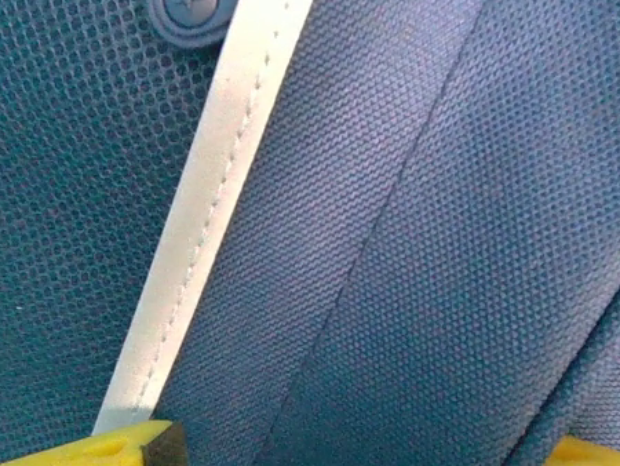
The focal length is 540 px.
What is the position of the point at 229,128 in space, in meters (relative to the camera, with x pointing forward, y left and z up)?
(0.075, 0.011, 0.014)

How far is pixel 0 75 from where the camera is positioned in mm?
88

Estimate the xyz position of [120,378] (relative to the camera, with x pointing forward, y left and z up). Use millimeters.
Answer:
(91, 32, -25)

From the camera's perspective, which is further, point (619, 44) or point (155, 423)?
point (155, 423)

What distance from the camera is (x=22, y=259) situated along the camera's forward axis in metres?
0.095

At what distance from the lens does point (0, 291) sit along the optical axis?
9.8 centimetres

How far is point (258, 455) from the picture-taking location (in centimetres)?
8.8

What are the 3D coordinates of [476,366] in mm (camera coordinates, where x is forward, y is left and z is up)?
(71, -22, -18)

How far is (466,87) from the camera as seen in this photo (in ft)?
0.223

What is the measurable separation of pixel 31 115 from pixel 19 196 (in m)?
0.014

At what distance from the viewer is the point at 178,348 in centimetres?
8.6

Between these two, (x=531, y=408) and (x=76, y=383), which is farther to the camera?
(x=76, y=383)

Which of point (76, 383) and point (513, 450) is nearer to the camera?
point (513, 450)

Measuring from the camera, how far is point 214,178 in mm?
78

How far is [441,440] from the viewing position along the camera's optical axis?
74 mm

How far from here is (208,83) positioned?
80mm

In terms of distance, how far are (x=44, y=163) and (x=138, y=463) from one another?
0.164 ft

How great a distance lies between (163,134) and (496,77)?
4.9 cm

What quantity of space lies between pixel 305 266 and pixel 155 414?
3.8cm

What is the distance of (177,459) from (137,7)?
0.072 meters

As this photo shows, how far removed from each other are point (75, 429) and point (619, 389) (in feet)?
0.311
